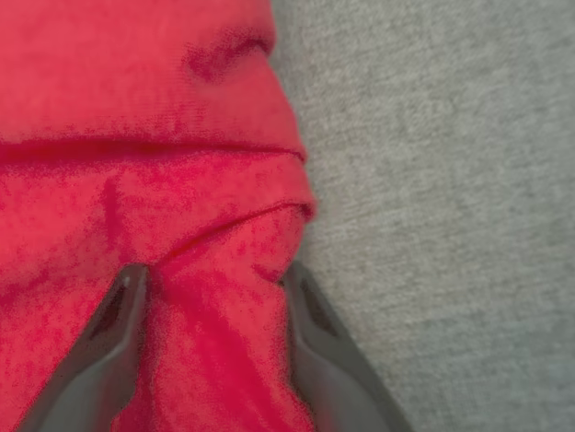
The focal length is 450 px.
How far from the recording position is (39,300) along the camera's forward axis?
91mm

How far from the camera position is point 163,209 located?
0.304 feet

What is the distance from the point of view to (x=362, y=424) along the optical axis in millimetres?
71

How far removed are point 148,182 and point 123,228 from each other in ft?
0.04

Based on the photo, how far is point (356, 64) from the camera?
111 millimetres

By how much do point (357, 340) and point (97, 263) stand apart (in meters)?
0.06

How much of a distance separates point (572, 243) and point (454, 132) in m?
0.03

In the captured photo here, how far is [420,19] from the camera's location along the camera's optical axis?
11.1 centimetres

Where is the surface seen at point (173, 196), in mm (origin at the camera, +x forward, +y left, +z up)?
(93, 24, 4)

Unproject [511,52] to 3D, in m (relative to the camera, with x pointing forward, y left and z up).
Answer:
(0.107, -0.046, 0.034)

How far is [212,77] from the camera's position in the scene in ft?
0.29

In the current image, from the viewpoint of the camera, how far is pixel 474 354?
3.70 inches

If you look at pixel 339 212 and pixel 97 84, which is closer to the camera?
pixel 97 84

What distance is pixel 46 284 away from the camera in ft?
0.30

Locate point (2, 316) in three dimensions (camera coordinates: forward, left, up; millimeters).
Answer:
(89, 62, -22)

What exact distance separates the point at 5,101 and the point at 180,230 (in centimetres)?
4.2

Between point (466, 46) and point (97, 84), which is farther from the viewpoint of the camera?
point (466, 46)

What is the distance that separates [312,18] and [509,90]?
0.05 meters

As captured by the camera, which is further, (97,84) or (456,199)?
(456,199)

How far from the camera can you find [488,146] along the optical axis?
10.3 centimetres
